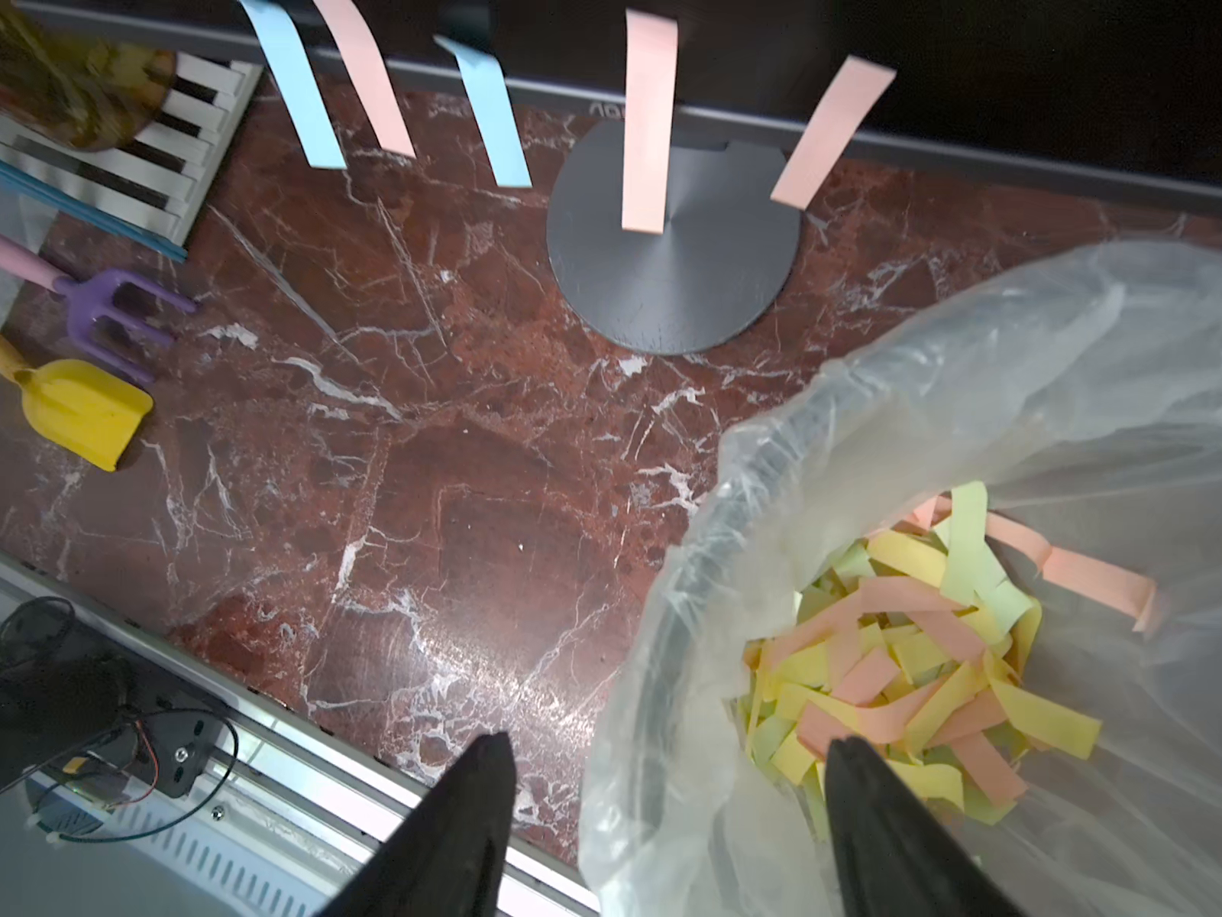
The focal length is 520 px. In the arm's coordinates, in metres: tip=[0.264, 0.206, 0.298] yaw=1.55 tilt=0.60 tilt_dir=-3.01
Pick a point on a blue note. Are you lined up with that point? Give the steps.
Blue note: at (481, 71)
Where the gripper would land if lowered straight down: (710, 587)
Offset right in the image ≈ -0.095 m
Offset up in the image ≈ 0.227 m
Image right, in the arm's axes = (cos(yaw), sin(yaw)) = (cos(1.55), sin(1.55)) = (0.021, 1.000)
Image up, in the arm's axes = (-sin(yaw), cos(yaw)) = (-1.000, 0.021)
Move = offset right × image right + offset up × image up = -0.095 × (0.021, 1.000) + 0.227 × (-1.000, 0.021) = (-0.229, -0.090) m
Goal = tip + move = (0.264, 0.206) + (-0.229, -0.090) = (0.035, 0.116) m
Distance to move = √((-0.229)² + (-0.090)²) = 0.246 m
Lined up (within 0.02 m)? 0.246 ≥ 0.02, so no
